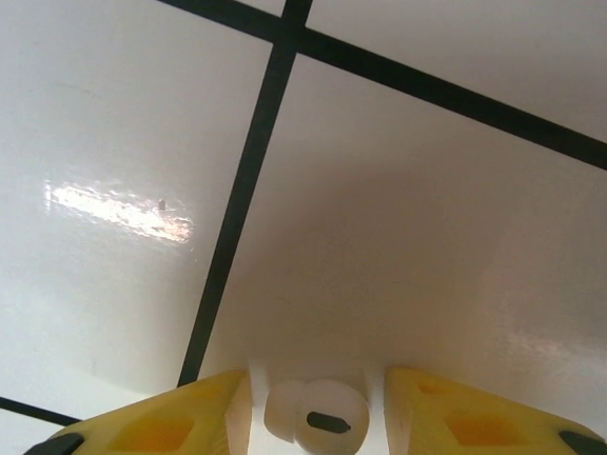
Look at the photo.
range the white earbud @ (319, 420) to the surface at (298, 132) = 5.6 cm.
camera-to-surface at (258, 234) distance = 7.9 cm.
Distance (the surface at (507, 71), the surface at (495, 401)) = 5.5 cm.
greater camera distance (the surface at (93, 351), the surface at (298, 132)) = The surface at (93, 351).
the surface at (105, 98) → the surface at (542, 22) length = 7.1 cm.
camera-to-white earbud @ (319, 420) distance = 8.2 cm.
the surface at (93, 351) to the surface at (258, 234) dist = 4.9 cm.
